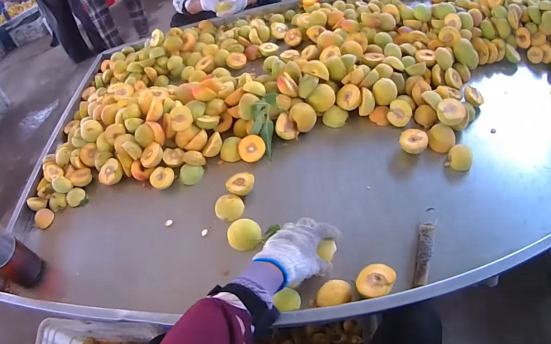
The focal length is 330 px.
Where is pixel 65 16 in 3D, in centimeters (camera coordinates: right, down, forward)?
(-166.2, -124.2, 200.9)

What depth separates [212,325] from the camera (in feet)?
1.093

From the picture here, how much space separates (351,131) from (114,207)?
1.931ft

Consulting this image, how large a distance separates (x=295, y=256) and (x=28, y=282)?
638 mm

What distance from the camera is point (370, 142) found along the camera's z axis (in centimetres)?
71.3

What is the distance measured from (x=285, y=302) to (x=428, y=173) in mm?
374

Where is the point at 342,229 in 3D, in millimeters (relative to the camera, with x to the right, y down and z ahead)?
(124, 105, 583)

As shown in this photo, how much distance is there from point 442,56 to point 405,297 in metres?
0.617

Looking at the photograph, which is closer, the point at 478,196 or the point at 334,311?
the point at 334,311

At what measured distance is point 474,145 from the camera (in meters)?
0.638

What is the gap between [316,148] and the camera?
2.393 feet

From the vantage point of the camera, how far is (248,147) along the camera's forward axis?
725 millimetres

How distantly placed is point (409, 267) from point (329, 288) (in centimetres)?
14.2

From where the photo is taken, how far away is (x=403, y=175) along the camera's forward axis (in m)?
0.632

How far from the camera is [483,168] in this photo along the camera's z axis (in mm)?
598

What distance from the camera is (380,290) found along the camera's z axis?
469mm

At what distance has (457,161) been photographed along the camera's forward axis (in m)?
0.612

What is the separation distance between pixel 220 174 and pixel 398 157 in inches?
15.53

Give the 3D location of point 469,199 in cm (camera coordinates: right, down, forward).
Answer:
(38.2, 6.6, 55.6)
